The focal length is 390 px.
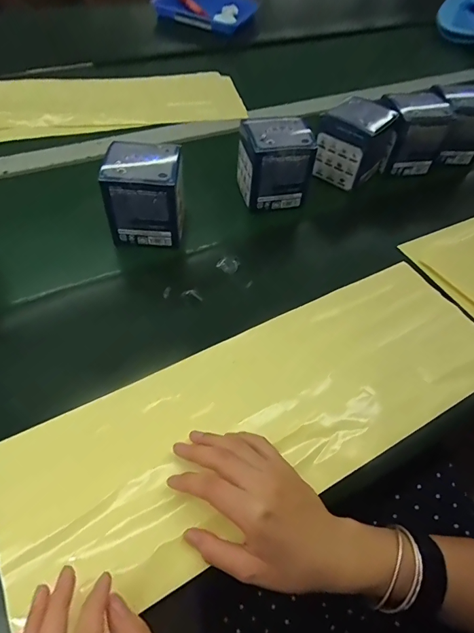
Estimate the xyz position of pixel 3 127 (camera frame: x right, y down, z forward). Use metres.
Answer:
(-0.360, -0.291, 0.592)

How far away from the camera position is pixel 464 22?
923 mm

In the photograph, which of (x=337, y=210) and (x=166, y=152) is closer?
(x=166, y=152)

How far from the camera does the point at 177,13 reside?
34.07 inches

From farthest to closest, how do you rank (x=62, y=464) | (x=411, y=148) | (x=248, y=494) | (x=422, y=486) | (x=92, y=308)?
(x=411, y=148)
(x=92, y=308)
(x=422, y=486)
(x=62, y=464)
(x=248, y=494)

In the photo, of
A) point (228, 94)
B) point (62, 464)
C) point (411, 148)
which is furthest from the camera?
point (228, 94)

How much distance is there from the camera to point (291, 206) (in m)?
0.535

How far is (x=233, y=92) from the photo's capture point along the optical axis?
706 millimetres

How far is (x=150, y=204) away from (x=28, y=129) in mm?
325

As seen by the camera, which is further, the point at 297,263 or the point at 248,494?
the point at 297,263

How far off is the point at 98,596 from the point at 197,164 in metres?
0.584

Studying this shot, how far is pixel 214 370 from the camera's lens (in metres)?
0.385

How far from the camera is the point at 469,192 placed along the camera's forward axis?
0.718 meters

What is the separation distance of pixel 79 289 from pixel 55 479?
0.818 ft

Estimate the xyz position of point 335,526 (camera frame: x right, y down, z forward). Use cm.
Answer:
(7.3, 15.5, 28.4)

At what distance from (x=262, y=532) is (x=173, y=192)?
331mm

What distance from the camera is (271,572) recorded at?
261 millimetres

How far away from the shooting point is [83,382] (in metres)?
0.520

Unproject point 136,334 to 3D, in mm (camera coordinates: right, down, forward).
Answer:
(-135, 24, 518)

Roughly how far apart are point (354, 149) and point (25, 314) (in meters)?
0.478

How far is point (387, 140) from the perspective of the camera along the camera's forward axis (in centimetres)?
56.3

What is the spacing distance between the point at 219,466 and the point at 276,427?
3.43 inches
